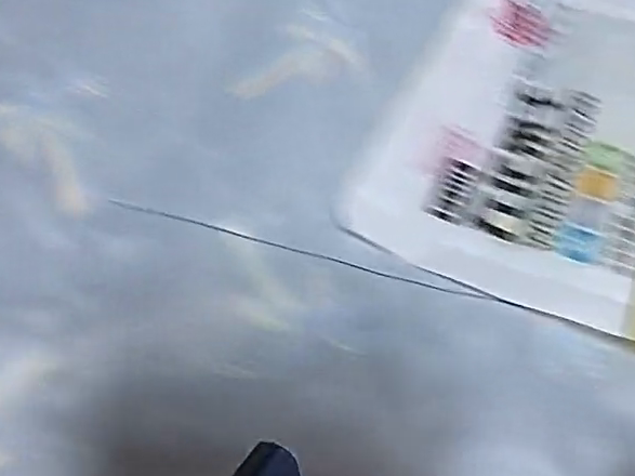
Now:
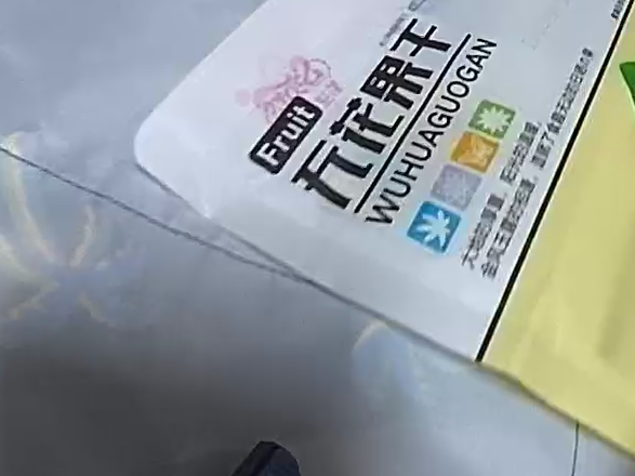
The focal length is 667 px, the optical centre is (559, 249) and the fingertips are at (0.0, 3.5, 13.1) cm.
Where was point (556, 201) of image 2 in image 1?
out of view
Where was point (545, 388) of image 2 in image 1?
out of view
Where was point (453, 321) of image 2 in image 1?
[607, 313]
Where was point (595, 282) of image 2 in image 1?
out of view
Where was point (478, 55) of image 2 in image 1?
[583, 107]
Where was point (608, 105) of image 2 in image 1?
out of view
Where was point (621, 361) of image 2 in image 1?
out of view
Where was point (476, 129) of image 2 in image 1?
[595, 167]
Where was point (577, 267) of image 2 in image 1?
out of view
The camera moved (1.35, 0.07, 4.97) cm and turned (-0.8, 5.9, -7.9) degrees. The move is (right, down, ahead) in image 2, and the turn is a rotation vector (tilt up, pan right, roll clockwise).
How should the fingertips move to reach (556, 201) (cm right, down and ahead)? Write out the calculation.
In image 1: out of view, so can't triangulate
Depth by eye ≈ 16.0 cm
Right of the camera = (x − centre x) × depth / focal length = (556 − 559) × 16.0 / 667 = -0.1 cm
Down from the camera = (y − centre y) × depth / focal length = (201 − 249) × 16.0 / 667 = -1.2 cm
From the fingertips = (right, down, depth) − fingertips = (-0.1, -1.2, 16.0) − (0.0, 3.5, 13.1) = (-0.1, -4.7, 2.9) cm
Between the fingers? no
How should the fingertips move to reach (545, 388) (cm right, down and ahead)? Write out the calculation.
In image 1: out of view, so can't triangulate
Depth by eye ≈ 14.4 cm
Right of the camera = (x − centre x) × depth / focal length = (545 − 559) × 14.4 / 667 = -0.3 cm
Down from the camera = (y − centre y) × depth / focal length = (388 − 249) × 14.4 / 667 = 3.0 cm
From the fingertips = (right, down, depth) − fingertips = (-0.3, 3.0, 14.4) − (0.0, 3.5, 13.1) = (-0.3, -0.5, 1.3) cm
Between the fingers? maybe
